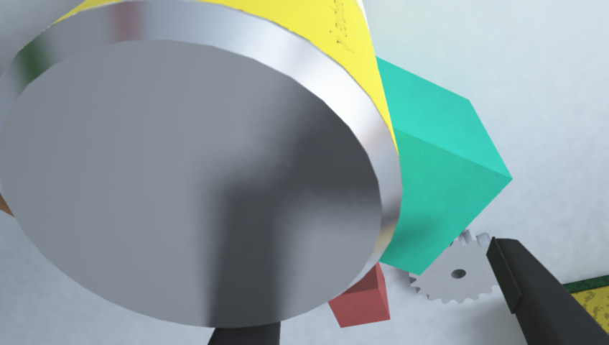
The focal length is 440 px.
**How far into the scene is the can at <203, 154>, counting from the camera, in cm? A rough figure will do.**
The can at <203, 154> sits about 7 centimeters away.

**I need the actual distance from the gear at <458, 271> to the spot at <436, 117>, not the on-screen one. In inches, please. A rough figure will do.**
It comes to 5 inches.

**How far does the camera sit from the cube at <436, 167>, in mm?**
Depth: 139 millimeters.

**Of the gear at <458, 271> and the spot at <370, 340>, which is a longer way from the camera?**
My answer is the spot at <370, 340>.

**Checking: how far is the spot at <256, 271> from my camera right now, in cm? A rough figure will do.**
Looks like 9 centimeters.

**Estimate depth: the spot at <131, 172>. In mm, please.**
The camera is 72 millimeters from the spot at <131, 172>.

